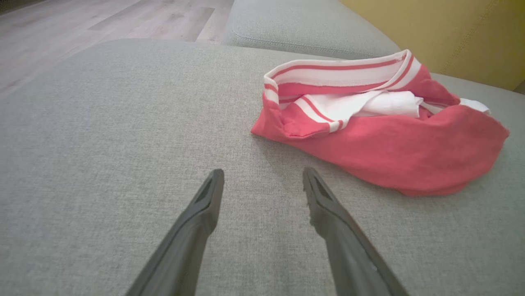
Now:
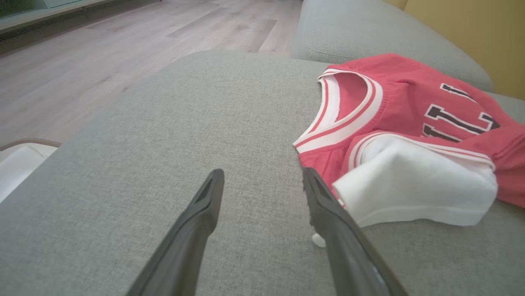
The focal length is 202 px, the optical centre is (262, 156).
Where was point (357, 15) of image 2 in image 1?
out of view
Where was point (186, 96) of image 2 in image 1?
[73, 92]
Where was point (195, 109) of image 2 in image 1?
[82, 106]
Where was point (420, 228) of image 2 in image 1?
hidden
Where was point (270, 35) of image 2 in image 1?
[208, 24]
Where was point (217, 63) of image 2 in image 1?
[121, 52]
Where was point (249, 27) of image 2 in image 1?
[184, 16]
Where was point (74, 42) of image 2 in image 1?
out of view
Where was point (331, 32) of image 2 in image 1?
[257, 17]
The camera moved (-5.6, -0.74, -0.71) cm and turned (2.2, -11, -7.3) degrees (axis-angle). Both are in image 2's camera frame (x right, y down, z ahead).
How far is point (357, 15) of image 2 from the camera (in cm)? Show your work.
In image 1: out of view, so can't triangulate
Estimated depth ≈ 72.1 cm
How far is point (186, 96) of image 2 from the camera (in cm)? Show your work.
In image 1: (73, 92)
Lens distortion: too large to triangulate
Estimated depth ≈ 25.9 cm
